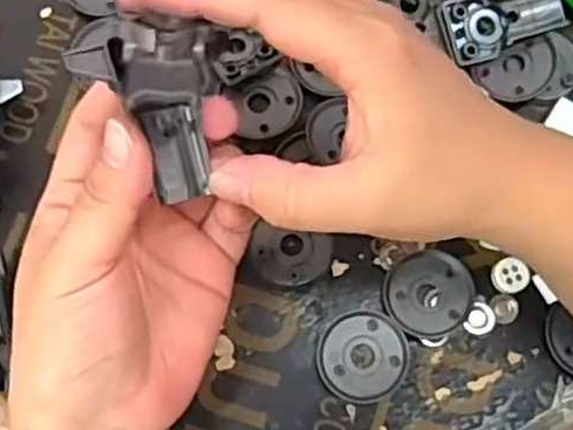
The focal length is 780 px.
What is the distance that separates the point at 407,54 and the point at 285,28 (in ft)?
0.137

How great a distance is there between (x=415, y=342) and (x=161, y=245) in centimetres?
13.7

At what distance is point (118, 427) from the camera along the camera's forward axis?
0.941 ft

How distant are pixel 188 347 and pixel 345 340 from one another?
0.096m

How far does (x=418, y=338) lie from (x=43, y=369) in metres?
0.177

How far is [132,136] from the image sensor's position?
0.264 metres

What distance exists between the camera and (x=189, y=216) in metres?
0.320

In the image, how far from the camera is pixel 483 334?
37.3 centimetres

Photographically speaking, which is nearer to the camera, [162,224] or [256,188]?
[256,188]

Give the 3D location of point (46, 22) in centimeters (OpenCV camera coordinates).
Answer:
(-12.7, -10.1, 41.8)

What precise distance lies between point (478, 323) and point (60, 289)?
0.202 meters

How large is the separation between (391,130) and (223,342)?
163 millimetres

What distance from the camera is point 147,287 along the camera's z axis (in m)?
0.308

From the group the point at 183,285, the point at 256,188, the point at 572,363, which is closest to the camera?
the point at 256,188

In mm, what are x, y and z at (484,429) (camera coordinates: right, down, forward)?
(95, 103, 366)

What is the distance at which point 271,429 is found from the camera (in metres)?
0.369

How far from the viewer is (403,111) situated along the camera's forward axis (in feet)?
0.854

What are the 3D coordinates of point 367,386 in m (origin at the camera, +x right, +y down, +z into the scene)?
(0.039, 0.082, 0.368)

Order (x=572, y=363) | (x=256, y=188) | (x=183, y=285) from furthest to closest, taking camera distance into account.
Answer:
(x=572, y=363) > (x=183, y=285) > (x=256, y=188)

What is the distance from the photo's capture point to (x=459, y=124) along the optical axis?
26.6cm

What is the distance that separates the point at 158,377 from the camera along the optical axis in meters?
0.292

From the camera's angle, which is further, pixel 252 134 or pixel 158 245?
pixel 252 134

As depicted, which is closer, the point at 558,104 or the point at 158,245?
the point at 158,245
